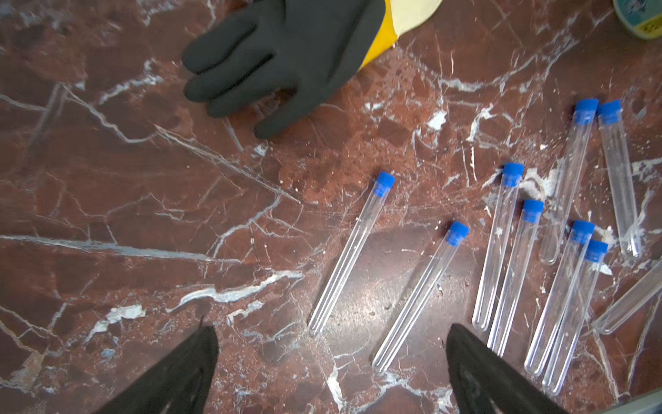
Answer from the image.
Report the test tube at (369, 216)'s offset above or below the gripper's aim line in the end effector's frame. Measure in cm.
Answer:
2.1 cm down
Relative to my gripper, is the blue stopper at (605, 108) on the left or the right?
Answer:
Right
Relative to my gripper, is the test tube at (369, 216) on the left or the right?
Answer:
Right
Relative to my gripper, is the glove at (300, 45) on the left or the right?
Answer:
Left
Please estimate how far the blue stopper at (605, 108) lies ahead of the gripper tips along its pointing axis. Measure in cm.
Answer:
19.1 cm
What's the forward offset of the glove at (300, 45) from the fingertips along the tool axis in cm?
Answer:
16.7 cm
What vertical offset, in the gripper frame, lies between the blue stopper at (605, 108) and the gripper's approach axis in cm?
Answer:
6.5 cm up
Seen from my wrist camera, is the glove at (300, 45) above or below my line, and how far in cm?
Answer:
11.3 cm up
